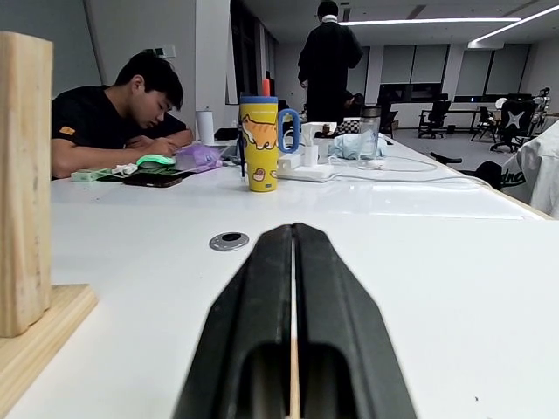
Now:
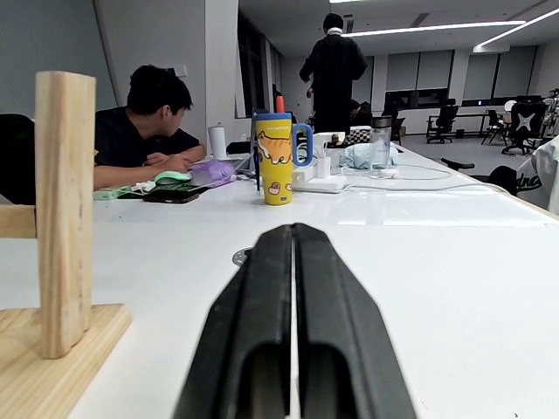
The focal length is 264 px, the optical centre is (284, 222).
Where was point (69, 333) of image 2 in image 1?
[26, 312]
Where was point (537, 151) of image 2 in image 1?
[523, 147]
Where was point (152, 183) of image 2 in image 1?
[134, 166]
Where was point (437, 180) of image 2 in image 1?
[423, 172]
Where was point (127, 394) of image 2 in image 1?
[85, 375]
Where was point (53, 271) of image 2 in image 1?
[6, 246]
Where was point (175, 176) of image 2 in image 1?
[159, 160]
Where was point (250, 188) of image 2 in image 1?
[236, 174]
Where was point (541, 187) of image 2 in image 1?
[525, 183]
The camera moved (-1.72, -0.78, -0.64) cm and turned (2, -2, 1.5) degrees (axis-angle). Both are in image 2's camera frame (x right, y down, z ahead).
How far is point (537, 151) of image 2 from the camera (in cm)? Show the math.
Same point in image 1: (523, 147)
Lens distortion: small
Corrected for the turn = (523, 147) rotated by (-2, 2, -1.5) degrees = (536, 148)
Disparity in y = 148 - 151 = -3 px, too small to triangulate
Depth ≈ 105.6 cm
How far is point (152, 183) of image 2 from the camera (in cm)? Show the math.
Same point in image 1: (134, 166)
Lens distortion: small
Corrected for the turn = (134, 166) rotated by (-2, 2, -1.5) degrees = (146, 180)
Disparity in x = 146 - 152 = -6 px, too small to triangulate
Depth ≈ 85.6 cm
